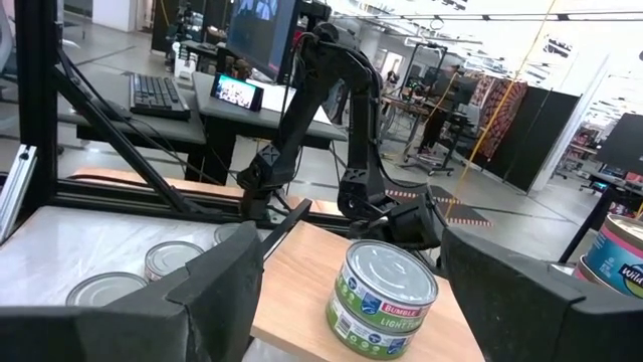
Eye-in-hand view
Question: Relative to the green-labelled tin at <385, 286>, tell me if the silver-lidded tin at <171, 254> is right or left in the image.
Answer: Left.

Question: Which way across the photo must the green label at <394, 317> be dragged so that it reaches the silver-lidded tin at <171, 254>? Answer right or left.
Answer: Left.

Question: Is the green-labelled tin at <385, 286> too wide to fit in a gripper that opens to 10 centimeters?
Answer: No.

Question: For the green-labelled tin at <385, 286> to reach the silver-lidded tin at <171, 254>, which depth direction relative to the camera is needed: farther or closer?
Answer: Farther.

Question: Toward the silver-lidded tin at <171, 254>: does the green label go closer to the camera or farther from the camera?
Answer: Farther.

